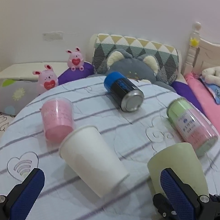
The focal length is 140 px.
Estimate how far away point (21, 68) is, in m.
1.239
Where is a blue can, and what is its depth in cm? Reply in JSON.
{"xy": [124, 90], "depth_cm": 31.0}
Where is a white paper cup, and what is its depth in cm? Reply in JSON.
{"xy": [91, 158], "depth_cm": 17.2}
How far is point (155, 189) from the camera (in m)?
0.170
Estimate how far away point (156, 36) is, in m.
0.914
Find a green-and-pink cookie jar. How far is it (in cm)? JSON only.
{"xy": [191, 122], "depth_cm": 24.2}
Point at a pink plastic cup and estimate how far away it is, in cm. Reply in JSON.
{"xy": [58, 120], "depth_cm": 23.1}
